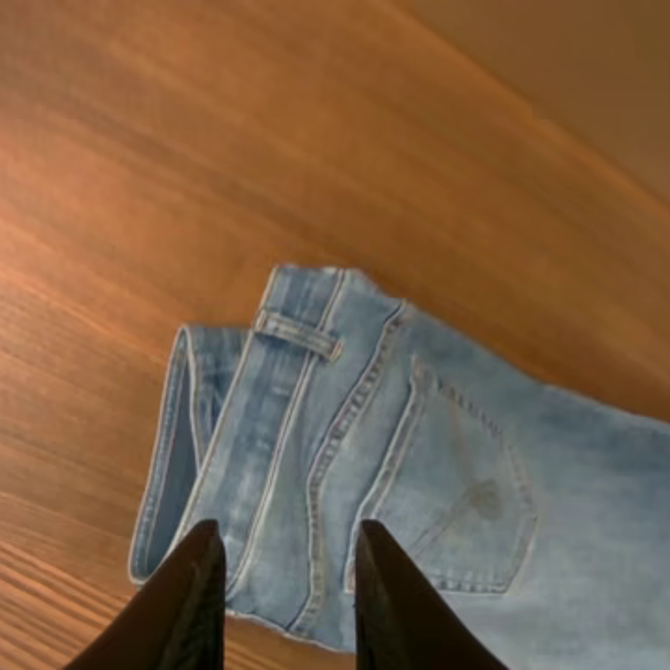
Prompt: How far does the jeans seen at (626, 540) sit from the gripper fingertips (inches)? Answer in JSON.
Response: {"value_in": 17.6}

